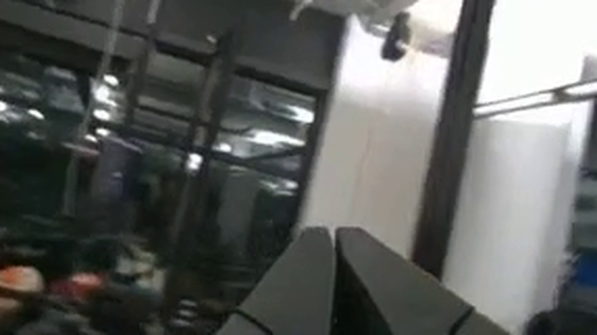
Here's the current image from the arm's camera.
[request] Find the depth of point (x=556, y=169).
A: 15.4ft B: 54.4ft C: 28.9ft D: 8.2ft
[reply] A
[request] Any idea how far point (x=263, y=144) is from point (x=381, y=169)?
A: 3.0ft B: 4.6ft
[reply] A
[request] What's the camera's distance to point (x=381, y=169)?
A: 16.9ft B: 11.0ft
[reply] A
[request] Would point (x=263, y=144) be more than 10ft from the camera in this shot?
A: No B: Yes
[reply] B
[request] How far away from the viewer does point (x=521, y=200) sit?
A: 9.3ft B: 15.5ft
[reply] B
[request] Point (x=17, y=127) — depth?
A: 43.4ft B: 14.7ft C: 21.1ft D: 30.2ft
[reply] B
